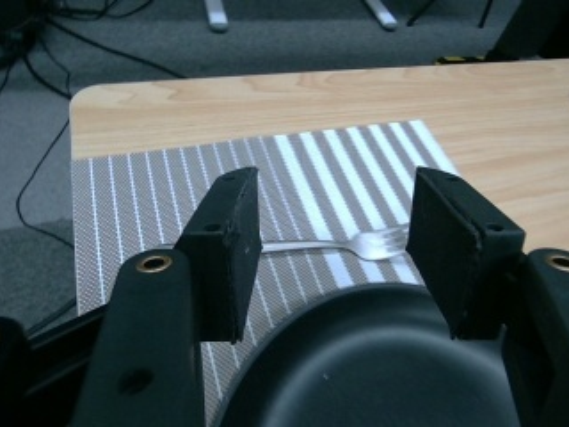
Which lies at a shorter distance from the camera: the fork near [340, 244] or the plate near [372, 365]?
The plate.
How much is the distance from the fork near [340, 244] to the plate near [372, 365]?
Approx. 85mm.
Which one is less deep in the scene, the point at [146, 45] or the point at [377, 93]?
The point at [377, 93].
